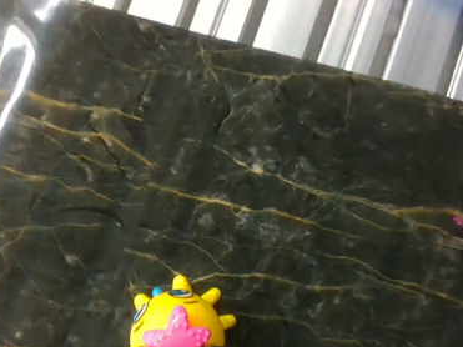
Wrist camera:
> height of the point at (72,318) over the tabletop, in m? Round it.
0.00 m.
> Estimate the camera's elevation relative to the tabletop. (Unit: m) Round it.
0.31 m.
